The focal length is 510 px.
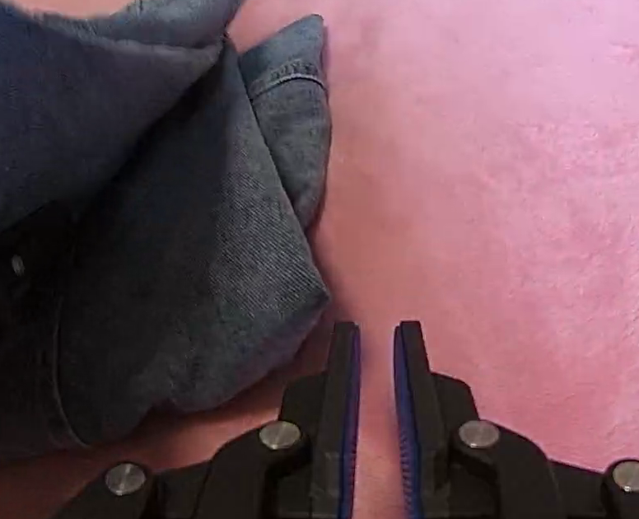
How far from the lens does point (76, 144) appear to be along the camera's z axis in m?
0.13

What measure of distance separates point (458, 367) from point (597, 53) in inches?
6.44

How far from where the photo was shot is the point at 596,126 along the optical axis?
177 mm

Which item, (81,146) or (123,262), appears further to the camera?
(123,262)

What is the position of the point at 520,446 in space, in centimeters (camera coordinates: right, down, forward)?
(3.1, 3.1, 7.3)

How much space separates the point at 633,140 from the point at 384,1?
17.4cm

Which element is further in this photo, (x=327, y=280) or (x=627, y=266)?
(x=327, y=280)

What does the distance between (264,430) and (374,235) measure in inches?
4.60

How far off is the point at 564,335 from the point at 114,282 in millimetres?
153

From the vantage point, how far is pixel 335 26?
0.895ft

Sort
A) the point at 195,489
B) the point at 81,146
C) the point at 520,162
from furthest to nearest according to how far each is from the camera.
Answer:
the point at 520,162 → the point at 81,146 → the point at 195,489

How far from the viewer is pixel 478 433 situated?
77 mm

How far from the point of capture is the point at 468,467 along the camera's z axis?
0.240 ft

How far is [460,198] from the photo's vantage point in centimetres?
18.3

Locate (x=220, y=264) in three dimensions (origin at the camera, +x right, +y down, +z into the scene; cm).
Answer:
(-3.2, 0.2, 16.1)

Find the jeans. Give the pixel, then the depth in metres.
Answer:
(176, 231), 0.171 metres

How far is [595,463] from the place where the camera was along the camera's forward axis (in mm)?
121

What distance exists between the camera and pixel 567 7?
0.22m
